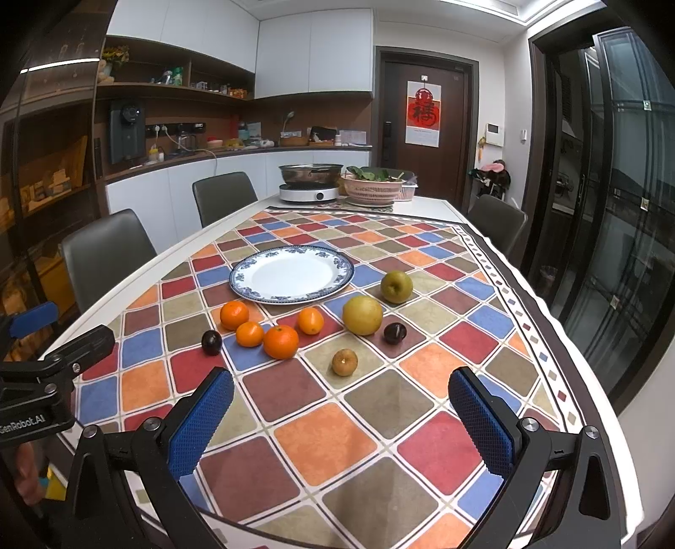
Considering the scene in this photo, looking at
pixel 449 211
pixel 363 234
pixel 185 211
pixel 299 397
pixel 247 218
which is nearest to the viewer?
pixel 299 397

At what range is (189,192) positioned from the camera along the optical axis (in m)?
1.183

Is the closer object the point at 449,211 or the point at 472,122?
the point at 449,211

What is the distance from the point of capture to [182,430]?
6.3 centimetres

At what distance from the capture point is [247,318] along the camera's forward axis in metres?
0.324

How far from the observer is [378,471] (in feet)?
0.570

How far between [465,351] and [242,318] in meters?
0.288

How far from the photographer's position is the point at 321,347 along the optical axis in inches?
12.03

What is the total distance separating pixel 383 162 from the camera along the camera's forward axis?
2306 mm

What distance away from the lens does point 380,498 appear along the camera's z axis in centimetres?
15.3

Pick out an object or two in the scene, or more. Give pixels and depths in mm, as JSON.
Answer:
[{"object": "yellow pear", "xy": [362, 314], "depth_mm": 304}, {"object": "green pear", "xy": [397, 287], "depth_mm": 369}, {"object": "small brown fruit", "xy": [345, 362], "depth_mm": 259}]

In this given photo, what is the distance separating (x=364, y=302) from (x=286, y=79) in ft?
7.429

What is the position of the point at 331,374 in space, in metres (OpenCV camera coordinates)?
(-0.011, 0.089, 0.269)

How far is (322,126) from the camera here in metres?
2.038

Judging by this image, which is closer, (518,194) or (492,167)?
(518,194)

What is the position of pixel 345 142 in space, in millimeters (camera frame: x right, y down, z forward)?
(38, -1335, 2066)

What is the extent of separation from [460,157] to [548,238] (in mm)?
1170

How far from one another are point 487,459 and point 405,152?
2632 mm
